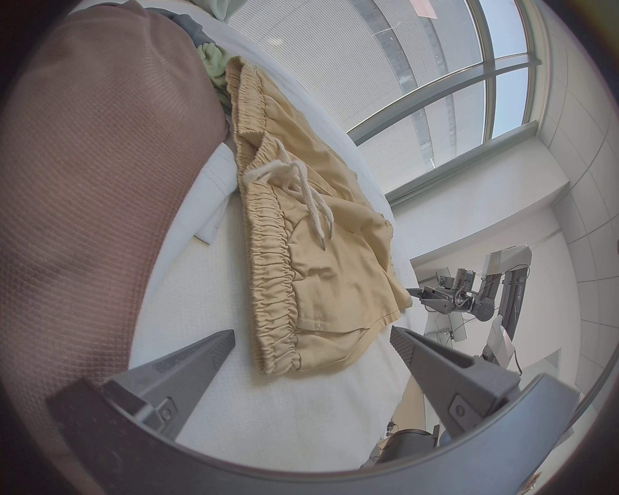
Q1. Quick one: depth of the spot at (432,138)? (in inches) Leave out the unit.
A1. 49.7

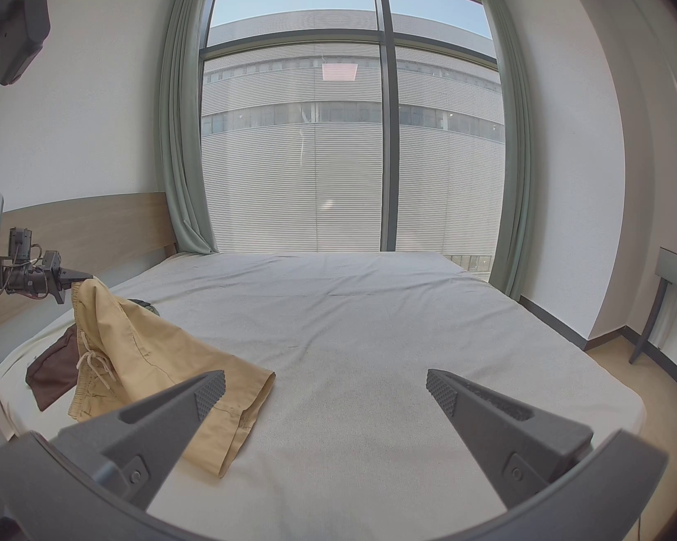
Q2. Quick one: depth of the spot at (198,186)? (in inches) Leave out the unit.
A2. 48.3

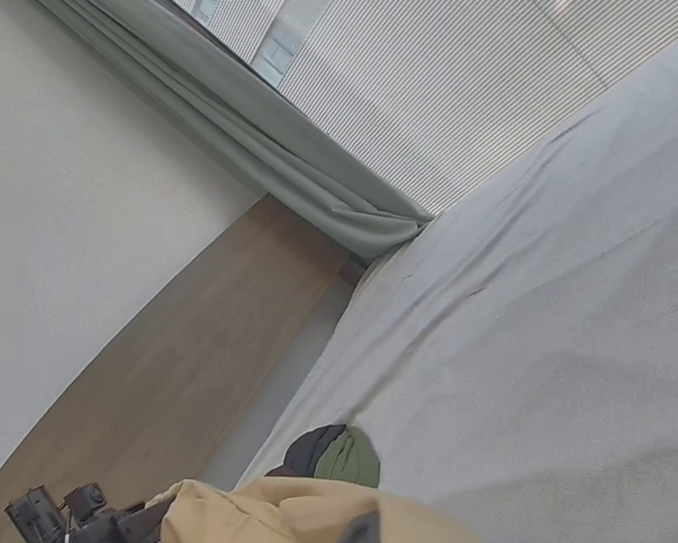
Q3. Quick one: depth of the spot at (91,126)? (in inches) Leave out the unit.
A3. 51.8

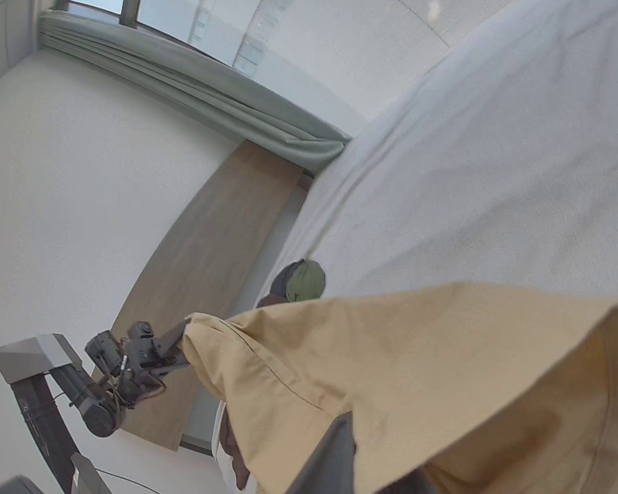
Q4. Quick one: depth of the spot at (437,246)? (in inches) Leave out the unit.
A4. 9.7

